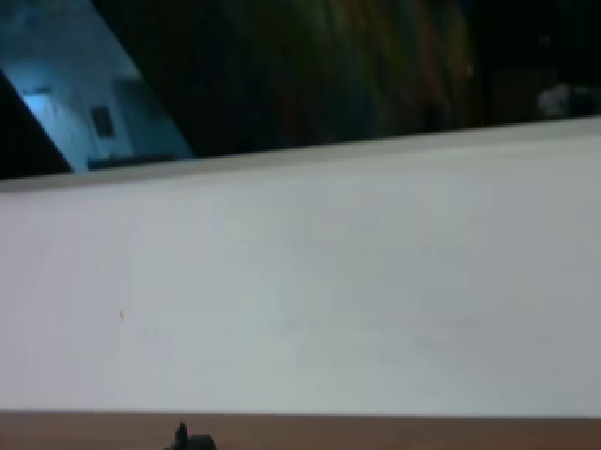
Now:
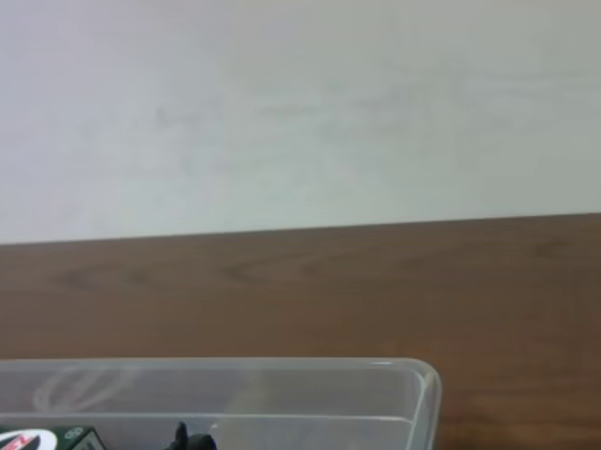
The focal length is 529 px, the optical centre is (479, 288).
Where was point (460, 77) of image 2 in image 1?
[536, 310]
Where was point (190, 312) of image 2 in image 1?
out of view
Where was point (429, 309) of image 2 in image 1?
out of view
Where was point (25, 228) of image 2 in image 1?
[169, 400]
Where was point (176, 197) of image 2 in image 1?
[293, 386]
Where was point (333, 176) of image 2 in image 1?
[425, 378]
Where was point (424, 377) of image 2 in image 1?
out of view
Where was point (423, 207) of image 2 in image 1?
[499, 406]
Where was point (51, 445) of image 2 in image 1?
out of view
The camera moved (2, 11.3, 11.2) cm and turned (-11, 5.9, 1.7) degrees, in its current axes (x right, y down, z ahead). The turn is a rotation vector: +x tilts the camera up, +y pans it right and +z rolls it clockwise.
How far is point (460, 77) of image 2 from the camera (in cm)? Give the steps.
Same point in image 1: (536, 310)
Lens distortion: small
With the camera's turn undone = (536, 310) rotated by (11, -5.9, -1.7) degrees = (481, 207)
Shift in y = 207 - 77 = 130 px
Pixels from centre = 207 - 288 = -81 px
Depth = (focal length * move down - pixels from centre * move ahead) / shift = (529 * 11.3 - (-81) * 11.2) / 130 = (5977.7 - (-907.2)) / 130 = 6884.9 / 130 = 53.0 cm
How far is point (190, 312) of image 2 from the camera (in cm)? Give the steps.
Same point in image 1: out of view, so can't triangulate
Depth: about 49.7 cm
